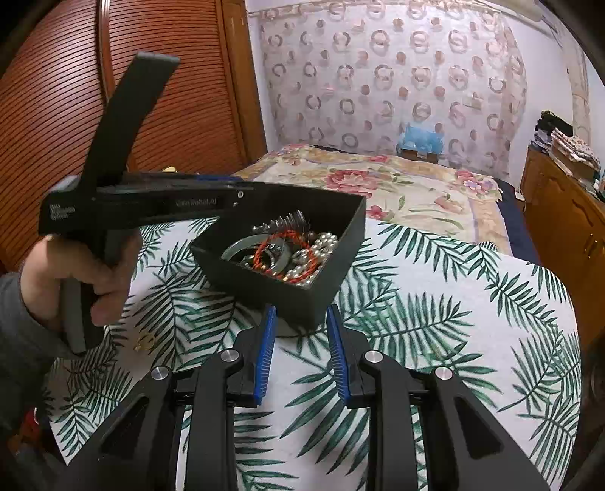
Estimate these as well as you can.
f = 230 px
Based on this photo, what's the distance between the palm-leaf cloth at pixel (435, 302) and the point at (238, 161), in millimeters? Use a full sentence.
Measured point to point, the palm-leaf cloth at pixel (435, 302) and the point at (238, 161) are 1363 mm apart.

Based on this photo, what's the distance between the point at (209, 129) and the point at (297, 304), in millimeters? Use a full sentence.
Measured point to point, the point at (209, 129) and the point at (297, 304) are 1210 mm apart.

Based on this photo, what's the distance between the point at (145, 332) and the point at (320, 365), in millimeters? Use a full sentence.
Measured point to point, the point at (145, 332) and the point at (320, 365) are 183 mm apart.

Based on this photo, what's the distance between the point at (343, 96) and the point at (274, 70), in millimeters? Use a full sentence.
Measured point to point, the point at (343, 96) and the point at (274, 70) are 739 mm apart.

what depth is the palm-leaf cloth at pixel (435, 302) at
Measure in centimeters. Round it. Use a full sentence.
The palm-leaf cloth at pixel (435, 302) appears at a camera distance of 18 cm.

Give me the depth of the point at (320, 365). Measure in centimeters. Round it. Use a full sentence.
The distance from the camera to the point at (320, 365) is 16 cm.

